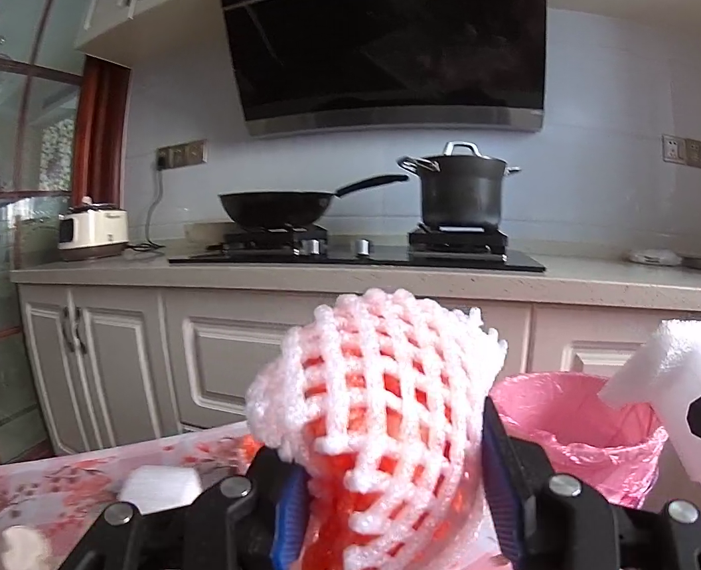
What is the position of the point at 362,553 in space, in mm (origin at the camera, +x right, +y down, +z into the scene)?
(1, 65, 84)

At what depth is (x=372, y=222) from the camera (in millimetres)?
1277

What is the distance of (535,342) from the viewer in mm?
628

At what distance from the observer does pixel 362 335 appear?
0.11 m

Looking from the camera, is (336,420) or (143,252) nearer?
(336,420)

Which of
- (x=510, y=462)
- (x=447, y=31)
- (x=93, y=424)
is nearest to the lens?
(x=510, y=462)

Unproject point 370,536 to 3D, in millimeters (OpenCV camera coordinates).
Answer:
(3, 61, 86)

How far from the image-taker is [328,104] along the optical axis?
1.14 metres

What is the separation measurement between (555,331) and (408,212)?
0.71 m

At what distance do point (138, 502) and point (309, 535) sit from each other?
11.94 inches

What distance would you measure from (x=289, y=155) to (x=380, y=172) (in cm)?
31.8

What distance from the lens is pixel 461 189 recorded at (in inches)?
32.97

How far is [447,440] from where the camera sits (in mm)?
97

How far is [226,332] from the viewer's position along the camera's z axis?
0.81 m

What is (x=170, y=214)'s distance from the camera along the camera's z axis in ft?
4.92

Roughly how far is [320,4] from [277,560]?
3.959 feet

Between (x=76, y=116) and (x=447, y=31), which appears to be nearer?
(x=447, y=31)

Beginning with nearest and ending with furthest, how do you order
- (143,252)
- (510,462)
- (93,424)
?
(510,462) < (93,424) < (143,252)

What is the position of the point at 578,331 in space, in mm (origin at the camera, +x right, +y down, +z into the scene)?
(376, 75, 602)

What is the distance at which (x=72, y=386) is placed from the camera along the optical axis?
1028 mm

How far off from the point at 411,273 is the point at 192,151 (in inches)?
46.25

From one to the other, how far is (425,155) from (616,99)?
64.8cm

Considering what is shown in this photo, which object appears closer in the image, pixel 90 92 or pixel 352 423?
pixel 352 423
